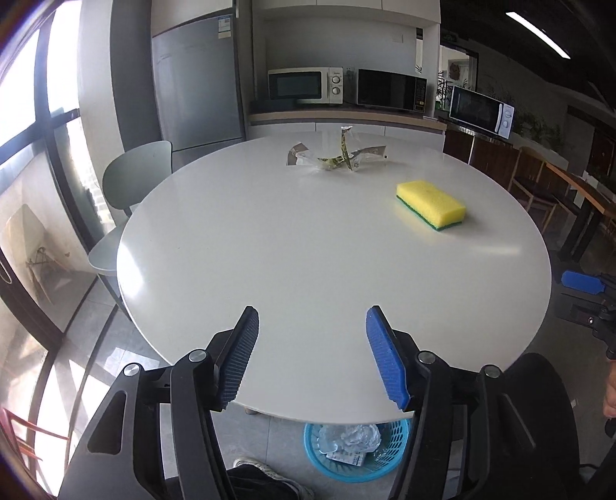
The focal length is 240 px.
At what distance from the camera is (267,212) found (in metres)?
0.307

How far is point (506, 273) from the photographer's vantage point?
20.4cm

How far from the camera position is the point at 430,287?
0.199 metres

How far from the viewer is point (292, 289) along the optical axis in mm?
204

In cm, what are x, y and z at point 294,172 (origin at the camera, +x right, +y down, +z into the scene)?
(-3.1, -14.9, 41.5)

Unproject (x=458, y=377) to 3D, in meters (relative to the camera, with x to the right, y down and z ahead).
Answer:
(0.054, 0.045, 0.065)

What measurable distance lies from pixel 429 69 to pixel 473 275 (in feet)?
5.455

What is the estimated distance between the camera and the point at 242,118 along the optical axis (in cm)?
111.2

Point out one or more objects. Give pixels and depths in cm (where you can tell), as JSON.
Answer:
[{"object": "clear wrapper", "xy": [339, 158]}, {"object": "table", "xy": [308, 250], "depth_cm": 24.4}]

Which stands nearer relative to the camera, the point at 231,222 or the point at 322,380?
the point at 322,380

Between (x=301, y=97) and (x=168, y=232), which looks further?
(x=301, y=97)

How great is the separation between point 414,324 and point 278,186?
29.1cm

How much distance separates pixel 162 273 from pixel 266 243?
0.405ft

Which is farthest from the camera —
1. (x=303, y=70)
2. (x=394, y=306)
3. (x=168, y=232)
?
(x=303, y=70)

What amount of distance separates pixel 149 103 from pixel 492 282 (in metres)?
1.623

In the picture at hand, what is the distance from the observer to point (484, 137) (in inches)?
41.83

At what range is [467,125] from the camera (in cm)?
112.0

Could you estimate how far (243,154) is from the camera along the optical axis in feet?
1.781
